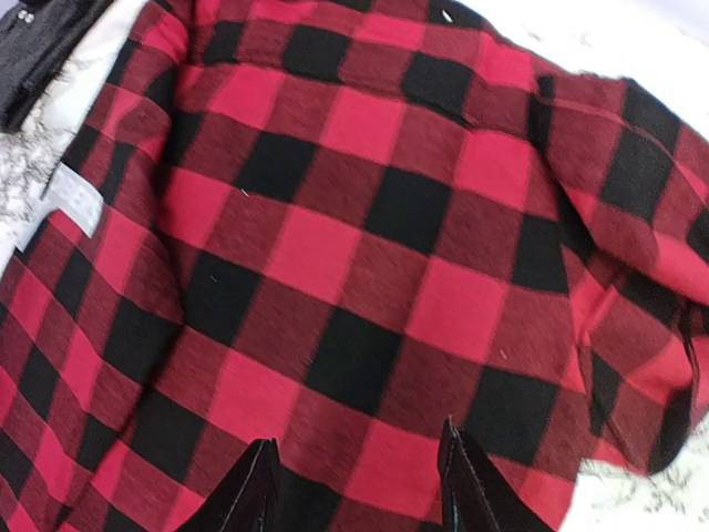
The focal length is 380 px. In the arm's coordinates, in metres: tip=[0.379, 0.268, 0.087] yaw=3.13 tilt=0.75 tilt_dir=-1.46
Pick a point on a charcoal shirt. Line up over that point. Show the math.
Charcoal shirt: at (44, 45)
Where the gripper would land: (366, 422)
Gap right in the image ~ -0.307 m
Gap up in the image ~ 0.310 m
Image right, in the arm's axes = (cos(yaw), sin(yaw)) = (cos(3.13), sin(3.13)) = (-1.000, 0.012)
Image up, in the arm's axes = (-sin(yaw), cos(yaw)) = (-0.012, -1.000)
Move = gap right * image right + gap up * image up = -0.307 * (-1.000, 0.012) + 0.310 * (-0.012, -1.000) = (0.303, -0.314) m
Goal = tip + move = (0.379, 0.268) + (0.303, -0.314) = (0.682, -0.046) m
Distance to move = sqrt(0.303**2 + (-0.314)**2) = 0.436 m
Lined up already (within 0.02 m)? 0.436 >= 0.02, so no
